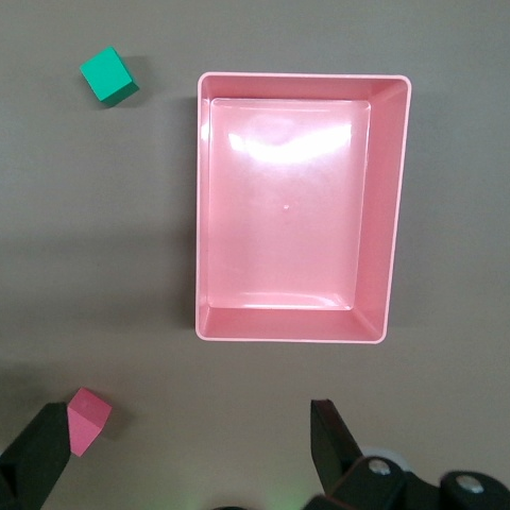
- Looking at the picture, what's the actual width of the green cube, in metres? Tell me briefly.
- Around 0.050 m across.
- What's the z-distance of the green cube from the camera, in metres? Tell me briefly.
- About 0.508 m from the camera.
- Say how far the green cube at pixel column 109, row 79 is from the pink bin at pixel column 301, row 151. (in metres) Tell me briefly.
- approx 0.267 m
